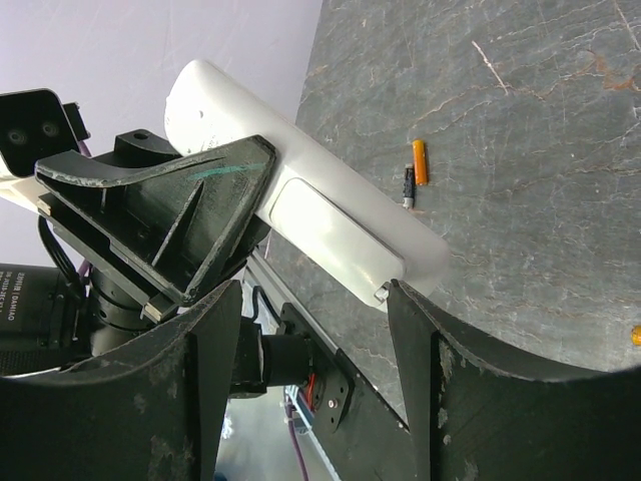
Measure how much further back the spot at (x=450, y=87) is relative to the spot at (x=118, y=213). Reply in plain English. The spot at (x=450, y=87) is 15.7 centimeters farther back.
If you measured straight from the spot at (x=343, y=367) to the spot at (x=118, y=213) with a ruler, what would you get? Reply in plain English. Close to 32.3 centimeters.
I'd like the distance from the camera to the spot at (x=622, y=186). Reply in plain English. Looks like 22.2 centimeters.
